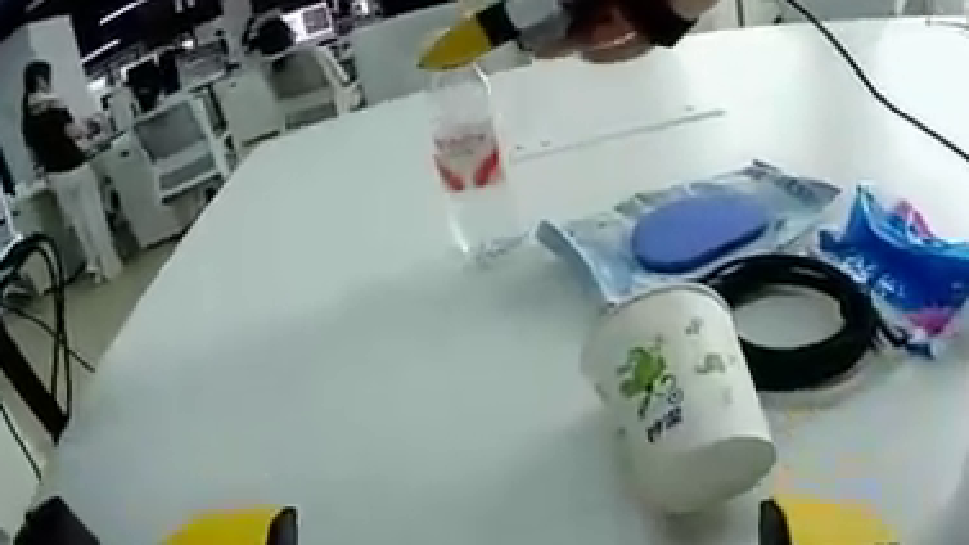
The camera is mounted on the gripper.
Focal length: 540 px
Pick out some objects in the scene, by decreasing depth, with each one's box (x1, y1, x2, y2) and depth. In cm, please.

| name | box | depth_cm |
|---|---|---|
| computer monitor | [283, 3, 334, 41] | 312.2 |
| gray mesh chair | [272, 44, 362, 126] | 265.1 |
| gray mesh chair | [134, 93, 231, 201] | 251.0 |
| clear plastic bottle | [427, 64, 522, 262] | 39.4 |
| light blue plastic packet | [537, 162, 840, 303] | 38.1 |
| blue oval object | [630, 193, 769, 272] | 37.3 |
| black cable coil | [704, 255, 889, 393] | 31.6 |
| white paper cup | [581, 283, 776, 514] | 20.5 |

